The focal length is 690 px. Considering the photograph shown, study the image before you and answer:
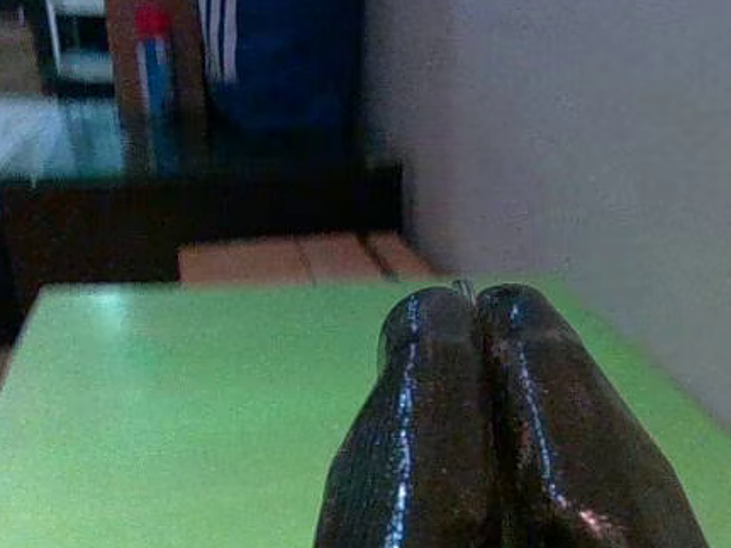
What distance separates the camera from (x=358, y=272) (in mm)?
853

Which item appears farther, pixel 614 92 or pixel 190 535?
pixel 614 92

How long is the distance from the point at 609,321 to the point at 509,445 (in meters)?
0.517

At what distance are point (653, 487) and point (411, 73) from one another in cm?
90.7

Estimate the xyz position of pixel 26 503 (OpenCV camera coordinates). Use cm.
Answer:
(-16.9, 11.4, 35.5)

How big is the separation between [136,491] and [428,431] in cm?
33.8

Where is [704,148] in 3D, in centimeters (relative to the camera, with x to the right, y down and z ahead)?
(22.3, -8.3, 43.2)

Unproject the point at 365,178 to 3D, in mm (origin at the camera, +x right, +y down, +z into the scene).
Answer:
(2, -131, 946)

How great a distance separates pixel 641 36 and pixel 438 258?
0.439 m

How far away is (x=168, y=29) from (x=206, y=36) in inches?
3.31

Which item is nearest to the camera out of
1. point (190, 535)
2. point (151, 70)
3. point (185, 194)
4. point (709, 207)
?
point (190, 535)

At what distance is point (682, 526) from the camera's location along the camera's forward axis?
0.059 meters

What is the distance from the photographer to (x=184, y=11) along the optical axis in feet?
3.726

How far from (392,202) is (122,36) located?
21.45 inches

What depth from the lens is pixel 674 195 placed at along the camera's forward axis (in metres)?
0.464

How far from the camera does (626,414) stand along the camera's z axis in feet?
0.222

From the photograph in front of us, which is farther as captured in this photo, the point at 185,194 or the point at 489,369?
the point at 185,194

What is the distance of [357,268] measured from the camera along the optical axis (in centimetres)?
85.8

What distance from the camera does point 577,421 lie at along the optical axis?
0.211ft

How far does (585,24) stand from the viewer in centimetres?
54.8

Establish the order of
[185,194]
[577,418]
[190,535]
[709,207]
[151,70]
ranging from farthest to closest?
[151,70] → [185,194] → [709,207] → [190,535] → [577,418]

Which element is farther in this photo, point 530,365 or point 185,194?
point 185,194

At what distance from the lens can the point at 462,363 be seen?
0.236 ft
